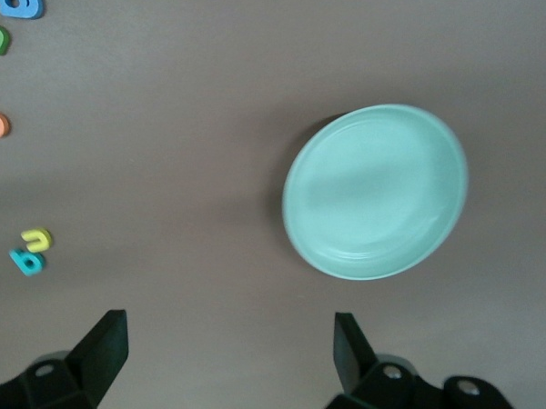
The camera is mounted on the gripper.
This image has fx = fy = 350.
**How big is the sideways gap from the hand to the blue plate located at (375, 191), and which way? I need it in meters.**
0.145 m to the right

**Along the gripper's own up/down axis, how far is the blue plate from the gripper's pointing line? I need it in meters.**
0.034 m up

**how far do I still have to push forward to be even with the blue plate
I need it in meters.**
0.234 m

